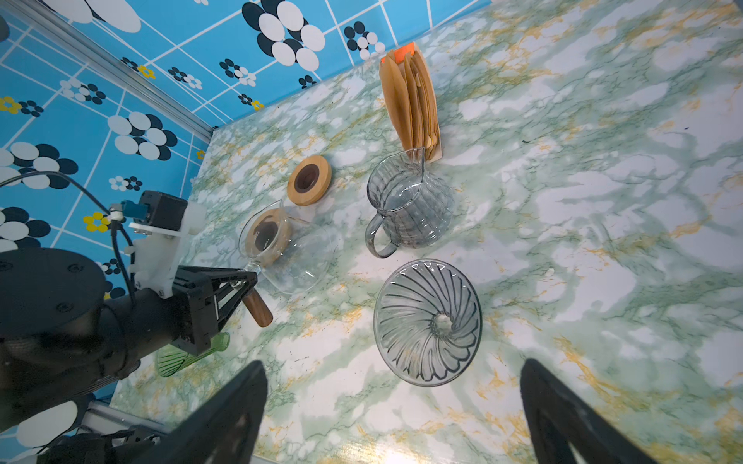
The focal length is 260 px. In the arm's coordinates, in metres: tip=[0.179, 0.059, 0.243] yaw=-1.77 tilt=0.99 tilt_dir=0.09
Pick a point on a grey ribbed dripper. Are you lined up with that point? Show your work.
Grey ribbed dripper: at (428, 321)
Where the gripper would land if lowered straight down: (463, 365)
Error right in the image ~ -0.045 m
Error up in the image ~ 0.043 m
Image right, in the arm's axes = (cos(yaw), sin(yaw)) = (cos(-1.77), sin(-1.77)) = (-0.198, -0.980)
Image up, in the arm's axes = (-sin(yaw), cos(yaw)) = (0.980, -0.198)
Move = error right * image right + error up * image up = -0.045 * (-0.198, -0.980) + 0.043 * (0.980, -0.198) = (0.051, 0.036) m
Goal = tip + move = (0.179, 0.059) + (0.051, 0.036) = (0.230, 0.095) m
Length of the move = sqrt(0.051**2 + 0.036**2) = 0.062 m
Lined up (within 0.02 m)? 0.062 >= 0.02, so no
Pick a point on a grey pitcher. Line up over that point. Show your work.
Grey pitcher: at (411, 209)
Where the gripper would land if lowered straight down: (463, 365)
Error right in the image ~ -0.040 m
Error up in the image ~ 0.153 m
Image right, in the arm's axes = (cos(yaw), sin(yaw)) = (cos(-1.77), sin(-1.77)) = (-0.198, -0.980)
Image up, in the arm's axes = (-sin(yaw), cos(yaw)) = (0.980, -0.198)
Move = error right * image right + error up * image up = -0.040 * (-0.198, -0.980) + 0.153 * (0.980, -0.198) = (0.158, 0.009) m
Goal = tip + move = (0.179, 0.059) + (0.158, 0.009) = (0.337, 0.068) m
Length of the move = sqrt(0.158**2 + 0.009**2) = 0.158 m
Already lined up (within 0.02 m)? 0.158 >= 0.02, so no
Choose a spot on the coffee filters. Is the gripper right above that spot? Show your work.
Coffee filters: at (411, 101)
Where the gripper would land if lowered straight down: (463, 365)
Error right in the image ~ -0.032 m
Error up in the image ~ 0.317 m
Image right, in the arm's axes = (cos(yaw), sin(yaw)) = (cos(-1.77), sin(-1.77)) = (-0.198, -0.980)
Image up, in the arm's axes = (-sin(yaw), cos(yaw)) = (0.980, -0.198)
Move = error right * image right + error up * image up = -0.032 * (-0.198, -0.980) + 0.317 * (0.980, -0.198) = (0.317, -0.031) m
Goal = tip + move = (0.179, 0.059) + (0.317, -0.031) = (0.496, 0.028) m
Length of the move = sqrt(0.317**2 + (-0.031)**2) = 0.319 m
Lined up (within 0.02 m)? 0.319 >= 0.02, so no
